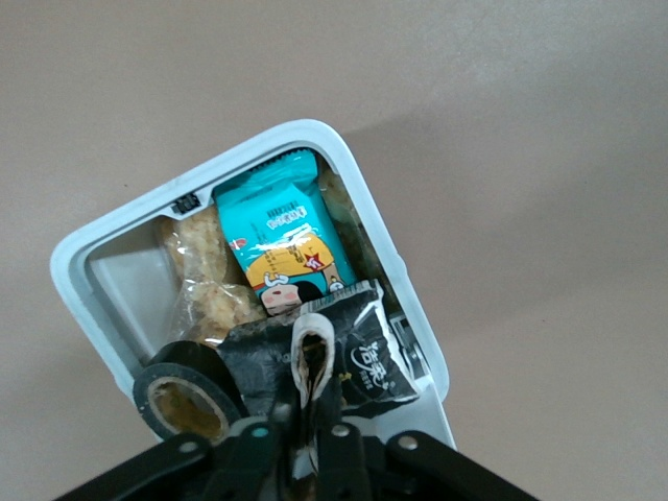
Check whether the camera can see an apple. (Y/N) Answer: N
Report the depth value at point x=168, y=403. In inches, please. Answer: Estimated at 7.4 inches.
Where in the image do you see the teal snack packet, and how far from the camera (in inches)? If it isn't there, say "missing". Answer: x=280, y=245, 7.3 inches
Point to the black tape roll, then give the depth in inches. If it isn't there, say "missing". Answer: x=186, y=395, 7.5 inches
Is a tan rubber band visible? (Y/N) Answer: N
